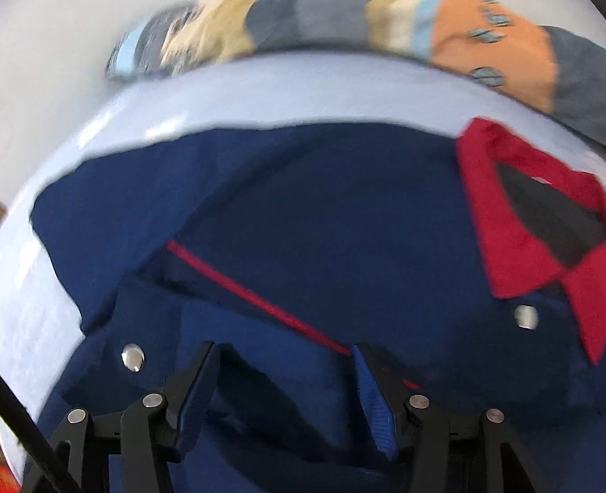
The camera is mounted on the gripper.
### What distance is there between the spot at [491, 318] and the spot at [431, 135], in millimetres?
About 153 millimetres

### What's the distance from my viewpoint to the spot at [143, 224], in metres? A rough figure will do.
About 0.19 metres

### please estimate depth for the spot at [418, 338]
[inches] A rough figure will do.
About 5 inches

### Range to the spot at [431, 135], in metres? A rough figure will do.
About 0.20 metres

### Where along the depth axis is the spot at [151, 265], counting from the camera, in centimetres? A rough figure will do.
About 16 centimetres

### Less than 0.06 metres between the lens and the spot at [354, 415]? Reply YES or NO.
NO

